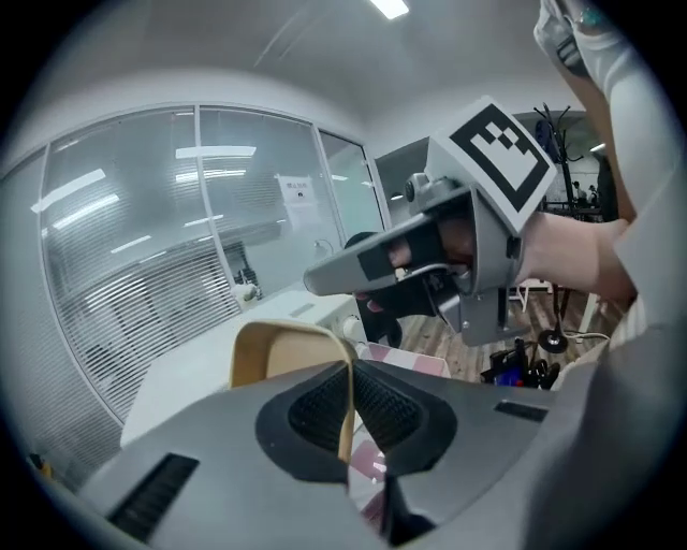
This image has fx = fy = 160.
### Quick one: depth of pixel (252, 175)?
92.3 cm or so.

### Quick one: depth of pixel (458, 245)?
10.1 cm or so.

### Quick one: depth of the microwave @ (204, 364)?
18.6 cm or so.

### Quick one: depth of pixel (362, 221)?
185.8 cm or so.

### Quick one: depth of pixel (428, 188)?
10.5 cm or so.

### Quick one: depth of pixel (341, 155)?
164.4 cm or so.

